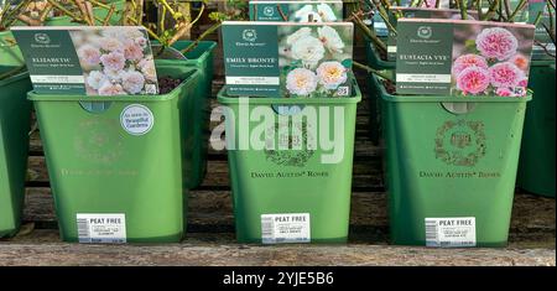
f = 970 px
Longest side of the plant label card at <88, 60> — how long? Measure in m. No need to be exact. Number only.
0.2
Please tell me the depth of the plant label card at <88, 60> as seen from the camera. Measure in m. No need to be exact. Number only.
1.4
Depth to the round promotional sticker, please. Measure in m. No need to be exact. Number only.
1.4
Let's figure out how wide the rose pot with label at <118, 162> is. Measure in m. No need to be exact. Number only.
0.2
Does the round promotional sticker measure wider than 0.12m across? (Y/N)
N
